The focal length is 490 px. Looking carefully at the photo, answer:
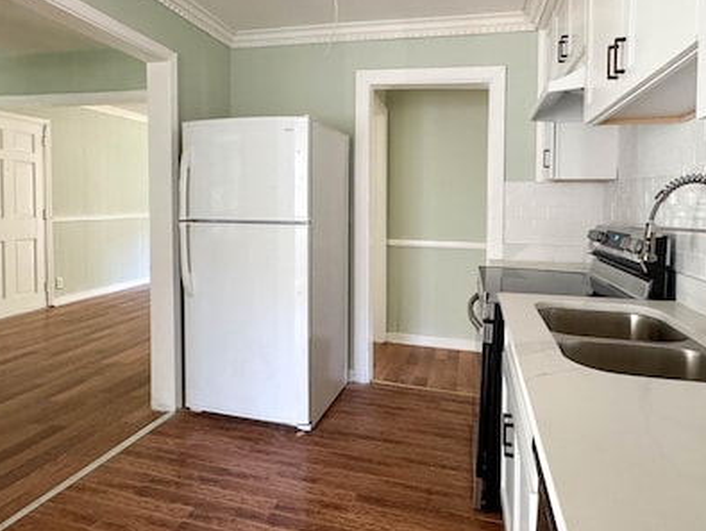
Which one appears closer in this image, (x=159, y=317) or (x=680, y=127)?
(x=680, y=127)

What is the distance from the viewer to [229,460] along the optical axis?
2.39 meters

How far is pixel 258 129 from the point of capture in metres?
2.43

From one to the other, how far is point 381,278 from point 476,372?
102 centimetres

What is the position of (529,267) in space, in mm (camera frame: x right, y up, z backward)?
(974, 1, -2705)

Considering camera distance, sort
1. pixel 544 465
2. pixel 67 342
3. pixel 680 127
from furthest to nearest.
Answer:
pixel 67 342 → pixel 680 127 → pixel 544 465

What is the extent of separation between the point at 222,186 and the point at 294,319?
2.58 ft

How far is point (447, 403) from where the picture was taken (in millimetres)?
3044

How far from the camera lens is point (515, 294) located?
1840mm

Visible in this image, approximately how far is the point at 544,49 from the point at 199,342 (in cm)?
256

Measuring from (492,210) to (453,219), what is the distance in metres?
0.98

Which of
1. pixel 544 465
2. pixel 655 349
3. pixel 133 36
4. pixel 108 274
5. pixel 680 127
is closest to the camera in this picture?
pixel 544 465

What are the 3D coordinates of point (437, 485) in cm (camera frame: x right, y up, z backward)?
(36, -93, -220)

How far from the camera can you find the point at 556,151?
255 centimetres

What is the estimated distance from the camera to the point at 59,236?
5352 millimetres

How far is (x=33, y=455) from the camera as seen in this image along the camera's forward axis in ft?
7.89

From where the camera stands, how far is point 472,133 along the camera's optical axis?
3.84m

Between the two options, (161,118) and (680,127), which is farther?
(161,118)

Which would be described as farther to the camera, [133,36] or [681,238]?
[133,36]

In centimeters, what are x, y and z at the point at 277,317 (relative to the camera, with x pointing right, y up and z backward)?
(-39, -26, -257)

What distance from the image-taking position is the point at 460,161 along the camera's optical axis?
3.91 meters

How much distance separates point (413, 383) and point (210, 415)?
131 cm

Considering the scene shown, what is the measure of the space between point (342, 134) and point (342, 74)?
0.51m
